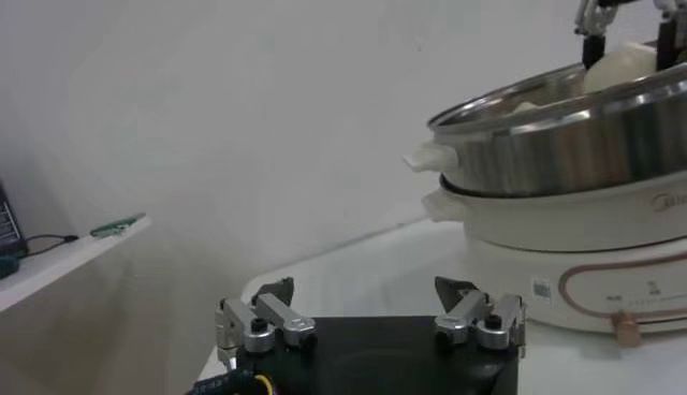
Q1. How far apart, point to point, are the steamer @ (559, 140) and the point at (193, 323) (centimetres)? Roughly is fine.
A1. 80

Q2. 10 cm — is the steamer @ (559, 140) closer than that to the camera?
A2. No.

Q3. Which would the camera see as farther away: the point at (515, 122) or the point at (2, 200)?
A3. point at (2, 200)

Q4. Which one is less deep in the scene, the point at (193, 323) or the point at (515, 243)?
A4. point at (515, 243)

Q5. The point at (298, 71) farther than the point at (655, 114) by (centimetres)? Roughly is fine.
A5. 44

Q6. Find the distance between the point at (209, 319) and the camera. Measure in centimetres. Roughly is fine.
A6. 79

